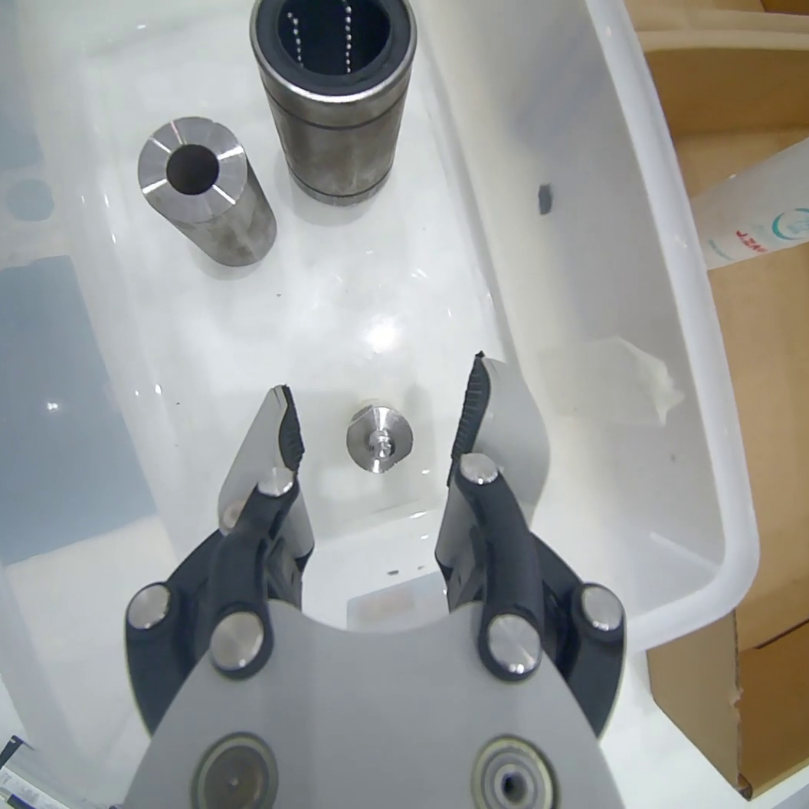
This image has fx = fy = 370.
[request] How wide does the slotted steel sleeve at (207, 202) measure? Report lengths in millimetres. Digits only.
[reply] 36
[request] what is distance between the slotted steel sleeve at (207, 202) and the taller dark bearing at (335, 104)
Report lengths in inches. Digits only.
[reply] 2.2
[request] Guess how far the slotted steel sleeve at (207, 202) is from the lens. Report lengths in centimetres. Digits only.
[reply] 12.6
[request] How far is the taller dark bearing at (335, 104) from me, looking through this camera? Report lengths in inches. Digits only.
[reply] 4.3
